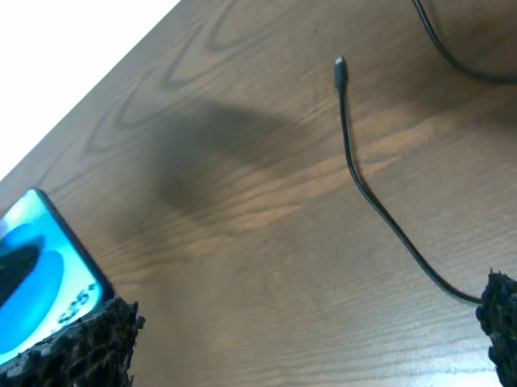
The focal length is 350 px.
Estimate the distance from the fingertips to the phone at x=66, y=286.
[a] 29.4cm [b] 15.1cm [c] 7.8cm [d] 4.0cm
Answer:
b
